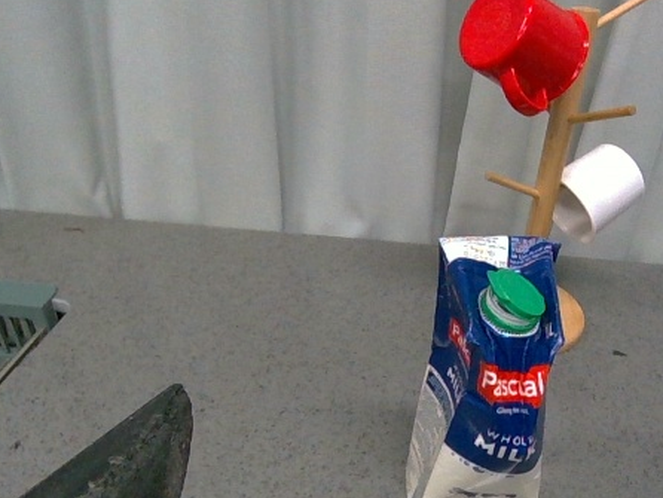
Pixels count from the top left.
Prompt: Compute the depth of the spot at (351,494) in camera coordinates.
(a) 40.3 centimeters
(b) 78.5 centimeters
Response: a

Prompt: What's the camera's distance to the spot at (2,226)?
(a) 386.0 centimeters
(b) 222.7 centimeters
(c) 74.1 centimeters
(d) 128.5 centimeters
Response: c

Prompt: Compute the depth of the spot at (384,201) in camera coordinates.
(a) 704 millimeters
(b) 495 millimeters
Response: a

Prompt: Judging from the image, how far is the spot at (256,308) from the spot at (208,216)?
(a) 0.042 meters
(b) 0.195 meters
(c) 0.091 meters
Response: b

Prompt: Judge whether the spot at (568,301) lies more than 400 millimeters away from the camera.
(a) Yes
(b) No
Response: a

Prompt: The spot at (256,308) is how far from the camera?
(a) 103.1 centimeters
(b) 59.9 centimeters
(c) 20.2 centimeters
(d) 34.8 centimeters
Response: b

